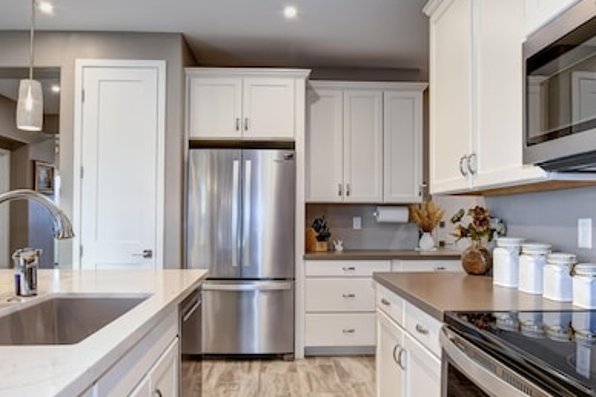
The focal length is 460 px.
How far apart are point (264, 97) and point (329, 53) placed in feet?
2.50

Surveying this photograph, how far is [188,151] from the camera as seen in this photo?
3733mm

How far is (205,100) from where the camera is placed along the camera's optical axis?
3835 millimetres

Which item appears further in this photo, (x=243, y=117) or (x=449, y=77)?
(x=243, y=117)

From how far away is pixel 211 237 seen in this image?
12.1 feet

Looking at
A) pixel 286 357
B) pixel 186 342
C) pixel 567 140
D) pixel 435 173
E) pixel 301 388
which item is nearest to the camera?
pixel 567 140

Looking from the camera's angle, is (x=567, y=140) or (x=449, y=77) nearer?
(x=567, y=140)

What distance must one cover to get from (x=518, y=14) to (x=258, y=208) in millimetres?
2452

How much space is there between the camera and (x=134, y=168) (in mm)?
3588

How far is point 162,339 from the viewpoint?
163 cm

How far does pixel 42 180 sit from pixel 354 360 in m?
5.22

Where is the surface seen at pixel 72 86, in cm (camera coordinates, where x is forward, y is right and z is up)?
(357, -177, 88)

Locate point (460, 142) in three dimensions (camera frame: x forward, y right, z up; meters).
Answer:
(2.15, 0.76, 0.26)

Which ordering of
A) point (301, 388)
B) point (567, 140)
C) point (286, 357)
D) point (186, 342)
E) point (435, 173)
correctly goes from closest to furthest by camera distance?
point (567, 140), point (186, 342), point (435, 173), point (301, 388), point (286, 357)

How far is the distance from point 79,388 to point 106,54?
332 centimetres

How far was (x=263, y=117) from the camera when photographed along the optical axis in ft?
12.7

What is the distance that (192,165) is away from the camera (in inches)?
145

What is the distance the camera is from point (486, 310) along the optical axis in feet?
4.97

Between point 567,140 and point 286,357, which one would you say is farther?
point 286,357

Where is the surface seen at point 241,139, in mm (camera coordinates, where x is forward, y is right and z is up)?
(3886, -481, 505)

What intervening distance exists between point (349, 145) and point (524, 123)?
2.65m

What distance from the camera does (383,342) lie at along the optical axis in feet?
7.70

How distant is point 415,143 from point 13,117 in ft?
16.5
